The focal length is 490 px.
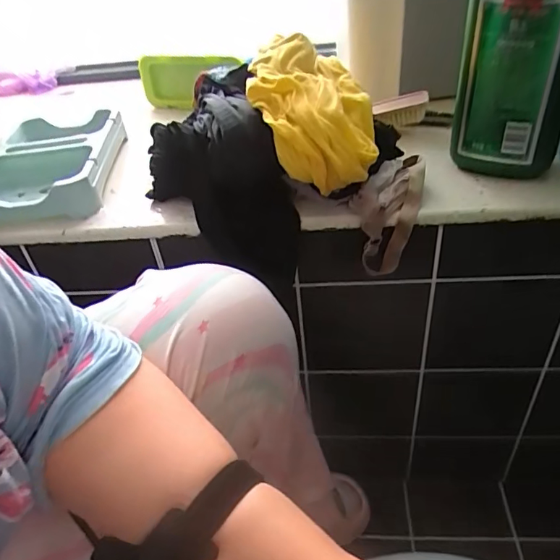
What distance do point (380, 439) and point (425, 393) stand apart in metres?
0.111

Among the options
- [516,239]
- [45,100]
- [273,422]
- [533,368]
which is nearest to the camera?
[273,422]

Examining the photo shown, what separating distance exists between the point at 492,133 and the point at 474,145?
0.020m

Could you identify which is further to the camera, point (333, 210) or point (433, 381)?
point (433, 381)

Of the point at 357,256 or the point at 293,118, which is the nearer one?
the point at 293,118

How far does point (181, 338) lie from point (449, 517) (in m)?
0.613

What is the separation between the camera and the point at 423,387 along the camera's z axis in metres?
0.659

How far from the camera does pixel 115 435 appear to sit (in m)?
0.289

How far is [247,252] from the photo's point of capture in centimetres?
53.6

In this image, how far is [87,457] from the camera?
0.927 ft

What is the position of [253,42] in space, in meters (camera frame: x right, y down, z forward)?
(-0.034, -0.304, 0.630)

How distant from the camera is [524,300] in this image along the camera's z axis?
1.798 ft

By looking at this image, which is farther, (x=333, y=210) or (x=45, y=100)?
(x=45, y=100)

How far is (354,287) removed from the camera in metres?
0.545

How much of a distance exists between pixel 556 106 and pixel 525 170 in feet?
0.210

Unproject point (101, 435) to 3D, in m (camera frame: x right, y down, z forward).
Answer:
(-0.105, 0.091, 0.288)

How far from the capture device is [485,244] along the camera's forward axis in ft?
1.630

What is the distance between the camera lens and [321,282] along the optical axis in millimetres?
544

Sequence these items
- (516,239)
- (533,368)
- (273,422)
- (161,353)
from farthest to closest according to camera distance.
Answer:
1. (533,368)
2. (516,239)
3. (273,422)
4. (161,353)

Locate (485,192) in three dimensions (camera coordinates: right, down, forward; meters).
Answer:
(0.208, -0.089, 0.499)

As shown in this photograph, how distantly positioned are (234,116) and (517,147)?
0.280m

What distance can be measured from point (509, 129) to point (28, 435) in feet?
1.542

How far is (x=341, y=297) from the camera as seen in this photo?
1.815 ft
